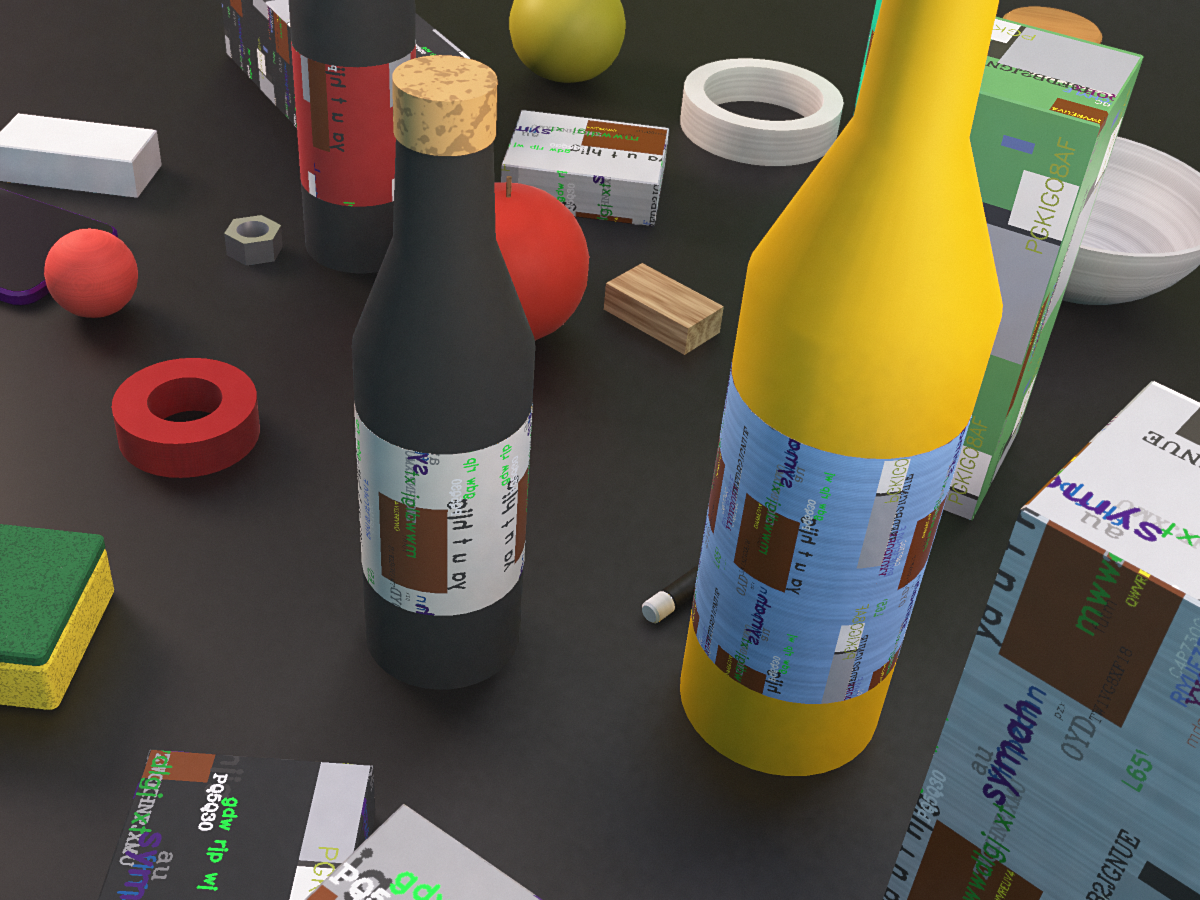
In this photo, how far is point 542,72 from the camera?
0.91 metres

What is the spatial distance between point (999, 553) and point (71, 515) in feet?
1.29

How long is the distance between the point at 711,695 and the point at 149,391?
289 mm

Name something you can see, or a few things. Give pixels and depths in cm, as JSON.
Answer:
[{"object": "nut", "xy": [253, 240], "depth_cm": 73.5}]

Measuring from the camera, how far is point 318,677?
53.1 cm

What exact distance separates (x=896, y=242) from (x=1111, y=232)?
0.48 m

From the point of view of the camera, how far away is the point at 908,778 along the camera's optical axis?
515mm

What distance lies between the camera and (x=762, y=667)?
480 mm

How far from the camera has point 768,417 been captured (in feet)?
1.39

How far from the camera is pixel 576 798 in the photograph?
49.7cm

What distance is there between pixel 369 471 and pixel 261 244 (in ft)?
0.98

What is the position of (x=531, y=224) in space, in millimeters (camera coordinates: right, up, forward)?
(-32, 105, 658)

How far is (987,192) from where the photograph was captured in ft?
1.77

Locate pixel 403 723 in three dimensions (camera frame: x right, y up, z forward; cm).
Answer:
(-7.2, -10.0, 51.7)

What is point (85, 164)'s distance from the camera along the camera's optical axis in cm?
77.4

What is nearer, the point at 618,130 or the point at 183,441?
the point at 183,441

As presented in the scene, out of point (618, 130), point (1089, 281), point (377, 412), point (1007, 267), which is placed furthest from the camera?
point (618, 130)

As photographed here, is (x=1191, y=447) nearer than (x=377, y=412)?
Yes
